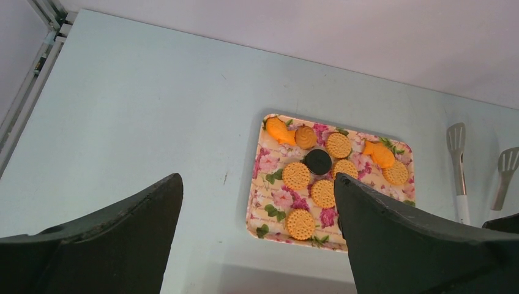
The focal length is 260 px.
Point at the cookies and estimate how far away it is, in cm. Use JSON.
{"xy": [322, 193], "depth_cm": 44.1}
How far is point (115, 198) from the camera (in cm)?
39.4
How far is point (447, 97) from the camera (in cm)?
57.3
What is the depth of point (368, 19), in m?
0.420
